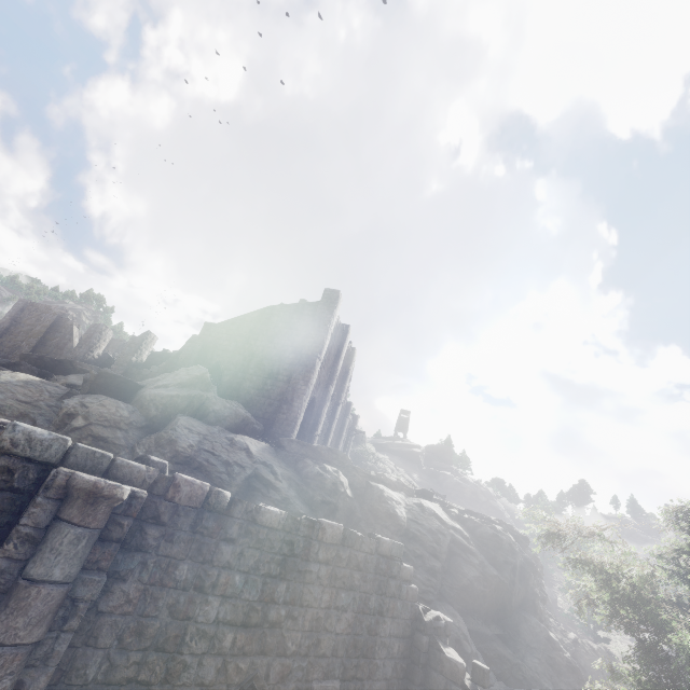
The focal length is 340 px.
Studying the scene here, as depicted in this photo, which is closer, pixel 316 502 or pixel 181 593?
pixel 181 593

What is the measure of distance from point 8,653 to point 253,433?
17127 millimetres

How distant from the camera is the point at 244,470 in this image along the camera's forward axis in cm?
1553

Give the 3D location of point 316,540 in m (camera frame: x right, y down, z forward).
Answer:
(-0.64, 4.39, 7.74)

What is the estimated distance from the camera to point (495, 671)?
665 inches

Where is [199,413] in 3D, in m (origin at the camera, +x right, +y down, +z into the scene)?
(-7.58, 3.58, 18.03)

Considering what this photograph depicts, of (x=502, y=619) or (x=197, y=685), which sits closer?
(x=197, y=685)

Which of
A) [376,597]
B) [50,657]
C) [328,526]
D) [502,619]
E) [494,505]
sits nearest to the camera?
[50,657]

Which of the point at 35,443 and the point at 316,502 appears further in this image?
the point at 316,502

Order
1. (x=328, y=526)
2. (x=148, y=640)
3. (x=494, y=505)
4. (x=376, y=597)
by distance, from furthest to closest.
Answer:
1. (x=494, y=505)
2. (x=376, y=597)
3. (x=328, y=526)
4. (x=148, y=640)

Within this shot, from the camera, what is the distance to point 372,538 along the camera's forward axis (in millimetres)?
9484

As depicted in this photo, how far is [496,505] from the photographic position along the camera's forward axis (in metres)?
65.4

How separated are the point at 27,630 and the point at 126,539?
1.37 m

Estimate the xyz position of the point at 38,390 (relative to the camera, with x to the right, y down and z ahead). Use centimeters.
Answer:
(-1661, 248, 1869)

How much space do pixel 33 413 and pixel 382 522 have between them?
58.0ft

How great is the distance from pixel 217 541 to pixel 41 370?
24662 mm

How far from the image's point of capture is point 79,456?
5.12 metres

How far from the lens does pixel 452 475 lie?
70.6m

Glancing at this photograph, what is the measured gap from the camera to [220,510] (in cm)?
634

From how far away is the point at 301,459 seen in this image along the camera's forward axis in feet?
59.7

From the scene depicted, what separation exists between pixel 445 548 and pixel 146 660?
15467mm

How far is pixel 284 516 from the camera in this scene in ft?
23.9

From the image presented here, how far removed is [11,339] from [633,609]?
43.9 meters
